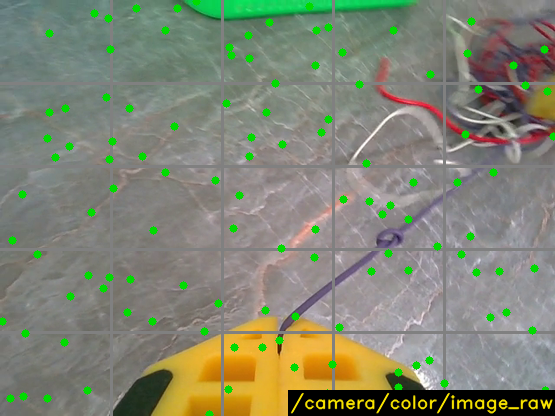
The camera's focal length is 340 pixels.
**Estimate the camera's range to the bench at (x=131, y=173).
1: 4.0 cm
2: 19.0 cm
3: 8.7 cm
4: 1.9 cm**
2

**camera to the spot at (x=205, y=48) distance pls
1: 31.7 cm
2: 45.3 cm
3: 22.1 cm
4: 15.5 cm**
3

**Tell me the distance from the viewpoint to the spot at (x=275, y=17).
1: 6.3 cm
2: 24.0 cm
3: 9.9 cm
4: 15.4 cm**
2

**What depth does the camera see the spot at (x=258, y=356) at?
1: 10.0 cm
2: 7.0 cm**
2

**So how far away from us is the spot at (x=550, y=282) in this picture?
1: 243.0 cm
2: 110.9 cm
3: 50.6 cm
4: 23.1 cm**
4

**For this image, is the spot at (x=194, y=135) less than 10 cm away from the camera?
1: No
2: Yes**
1

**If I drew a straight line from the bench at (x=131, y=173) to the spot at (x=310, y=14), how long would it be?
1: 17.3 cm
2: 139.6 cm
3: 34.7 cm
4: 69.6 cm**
1

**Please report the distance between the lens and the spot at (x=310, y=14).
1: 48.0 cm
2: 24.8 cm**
2

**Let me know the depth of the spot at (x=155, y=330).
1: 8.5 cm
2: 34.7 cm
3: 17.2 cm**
3

